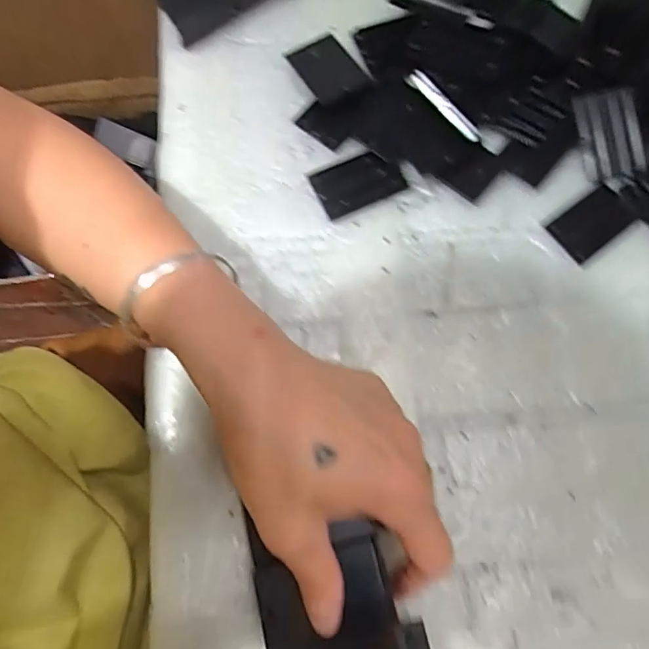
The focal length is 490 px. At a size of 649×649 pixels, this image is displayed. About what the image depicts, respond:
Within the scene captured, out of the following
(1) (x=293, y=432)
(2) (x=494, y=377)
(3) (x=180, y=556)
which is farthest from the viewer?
(2) (x=494, y=377)

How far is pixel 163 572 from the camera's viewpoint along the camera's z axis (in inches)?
9.67

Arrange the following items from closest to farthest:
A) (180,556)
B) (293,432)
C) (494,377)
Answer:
(293,432), (180,556), (494,377)

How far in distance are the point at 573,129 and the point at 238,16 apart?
0.234 meters

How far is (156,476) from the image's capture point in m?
0.257

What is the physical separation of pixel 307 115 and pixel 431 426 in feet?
0.666

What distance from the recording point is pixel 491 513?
25.9 cm

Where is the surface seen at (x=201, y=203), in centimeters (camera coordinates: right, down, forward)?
(-7.4, -7.3, 29.6)

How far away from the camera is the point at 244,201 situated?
0.302 m

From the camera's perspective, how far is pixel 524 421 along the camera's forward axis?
0.273m

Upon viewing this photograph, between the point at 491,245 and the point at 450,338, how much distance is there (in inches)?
2.55

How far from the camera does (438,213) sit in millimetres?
305

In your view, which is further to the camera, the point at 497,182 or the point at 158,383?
the point at 497,182

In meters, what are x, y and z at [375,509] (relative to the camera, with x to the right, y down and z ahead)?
(0.020, 0.072, 0.191)

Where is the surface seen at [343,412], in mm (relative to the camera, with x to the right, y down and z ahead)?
(8, 36, 198)

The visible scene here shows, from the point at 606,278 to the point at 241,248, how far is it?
22.1cm

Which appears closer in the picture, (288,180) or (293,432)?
(293,432)

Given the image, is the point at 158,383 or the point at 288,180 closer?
the point at 158,383

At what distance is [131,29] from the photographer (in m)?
0.792

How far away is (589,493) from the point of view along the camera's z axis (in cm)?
26.3

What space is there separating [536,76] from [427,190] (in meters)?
0.105

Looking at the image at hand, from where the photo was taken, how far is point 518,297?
11.45 inches

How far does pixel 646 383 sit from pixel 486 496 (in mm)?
116
